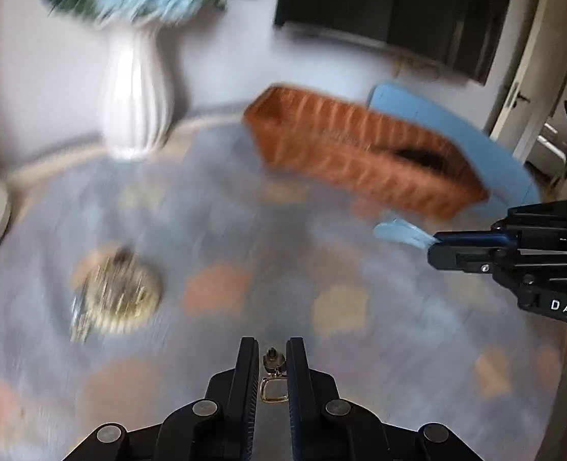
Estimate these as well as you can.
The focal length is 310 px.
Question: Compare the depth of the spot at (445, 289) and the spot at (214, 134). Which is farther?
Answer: spot at (214, 134)

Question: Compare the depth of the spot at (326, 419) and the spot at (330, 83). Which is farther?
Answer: spot at (330, 83)

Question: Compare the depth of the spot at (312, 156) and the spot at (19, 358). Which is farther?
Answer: spot at (312, 156)

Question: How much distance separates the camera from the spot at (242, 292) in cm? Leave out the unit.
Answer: 22.4

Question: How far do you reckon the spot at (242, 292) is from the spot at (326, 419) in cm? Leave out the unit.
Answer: 16.4

